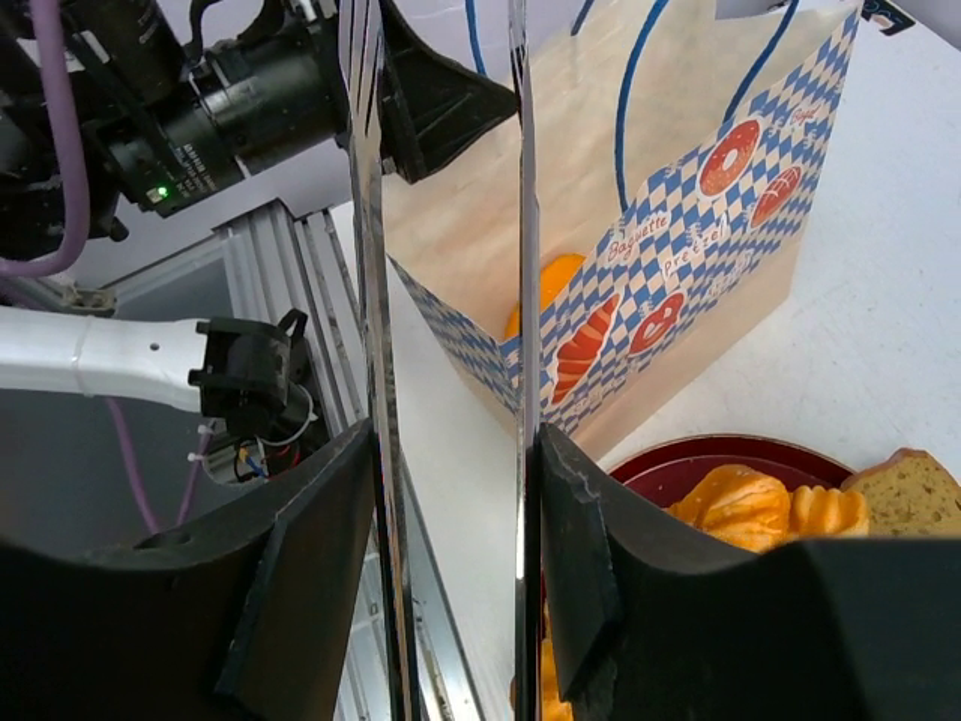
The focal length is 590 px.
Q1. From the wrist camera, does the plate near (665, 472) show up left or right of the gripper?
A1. right

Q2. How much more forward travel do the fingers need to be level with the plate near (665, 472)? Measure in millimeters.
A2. 162

